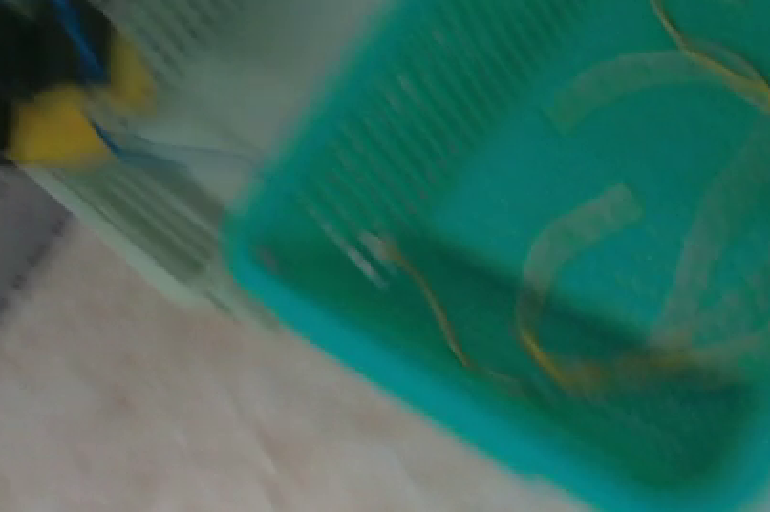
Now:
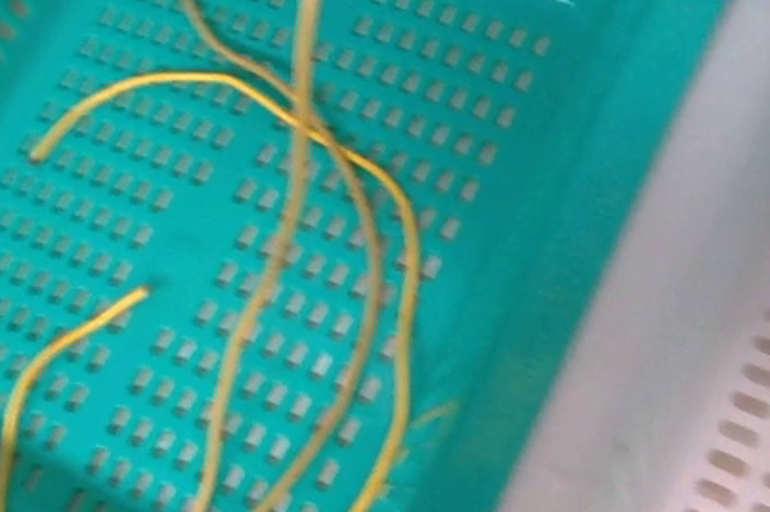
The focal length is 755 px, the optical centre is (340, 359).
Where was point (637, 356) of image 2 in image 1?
out of view
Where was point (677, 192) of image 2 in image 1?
out of view
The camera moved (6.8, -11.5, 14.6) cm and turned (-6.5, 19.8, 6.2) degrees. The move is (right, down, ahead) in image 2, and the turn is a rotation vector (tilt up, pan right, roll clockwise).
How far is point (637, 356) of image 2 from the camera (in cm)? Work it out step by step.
Match in image 1: out of view, so can't triangulate
Depth ≈ 13.6 cm
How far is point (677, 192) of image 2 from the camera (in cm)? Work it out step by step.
Match in image 1: out of view, so can't triangulate
Depth ≈ 13.9 cm
